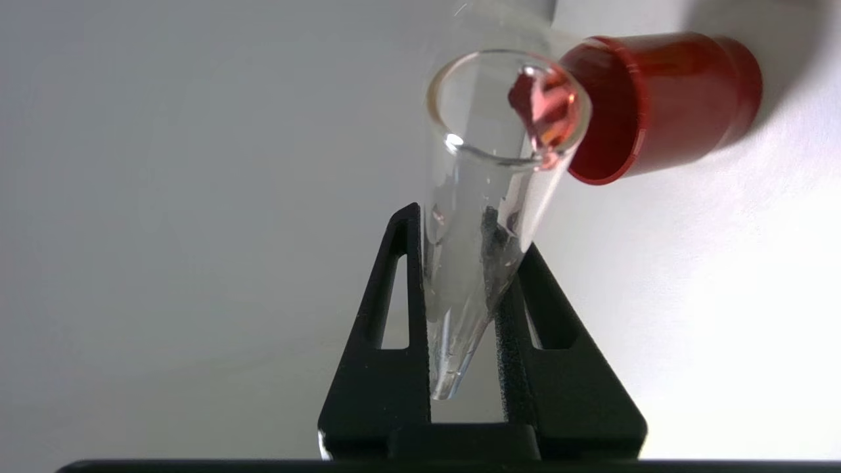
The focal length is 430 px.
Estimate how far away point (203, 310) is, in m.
0.461
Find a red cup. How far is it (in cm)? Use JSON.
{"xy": [663, 105], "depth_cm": 21.0}
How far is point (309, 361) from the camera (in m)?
0.572
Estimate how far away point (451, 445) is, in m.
0.062
